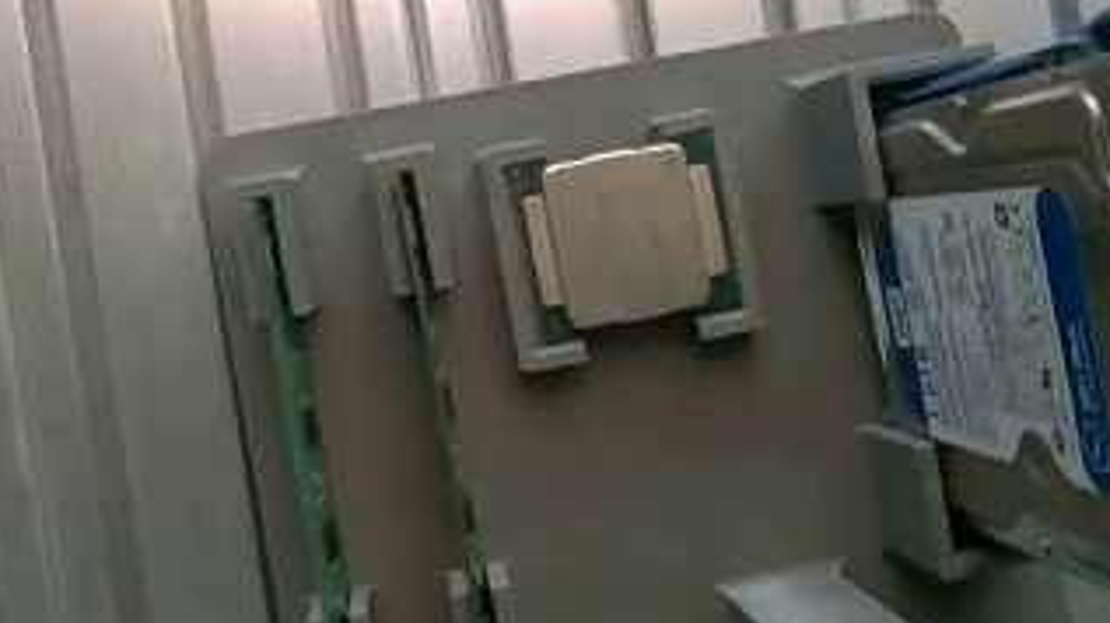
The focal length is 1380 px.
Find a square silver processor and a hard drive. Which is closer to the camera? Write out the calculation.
Square silver processor: at (625, 229), depth: about 35.5 cm
Hard drive: at (1083, 253), depth: about 25.0 cm
Depths: 25.0 < 35.5
Answer: hard drive
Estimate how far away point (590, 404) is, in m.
0.367
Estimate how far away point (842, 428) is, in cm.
36.9
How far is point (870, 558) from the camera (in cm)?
36.9
